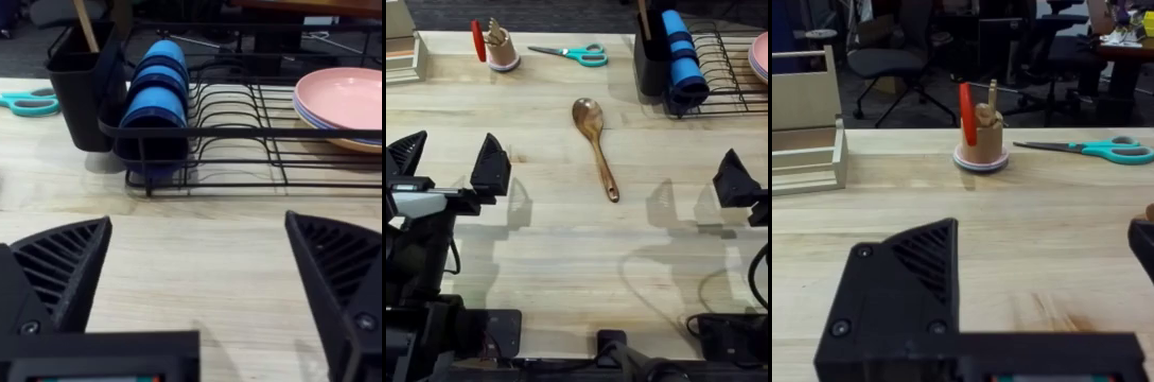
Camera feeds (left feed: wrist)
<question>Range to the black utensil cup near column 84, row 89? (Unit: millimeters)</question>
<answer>380 millimeters</answer>
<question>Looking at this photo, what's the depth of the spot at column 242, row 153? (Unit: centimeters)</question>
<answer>49.6 centimeters</answer>
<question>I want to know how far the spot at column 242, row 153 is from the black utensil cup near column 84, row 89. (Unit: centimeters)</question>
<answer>21.2 centimeters</answer>
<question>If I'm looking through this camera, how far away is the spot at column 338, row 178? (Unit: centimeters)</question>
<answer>45.5 centimeters</answer>
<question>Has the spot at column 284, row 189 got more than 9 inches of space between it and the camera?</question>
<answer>yes</answer>
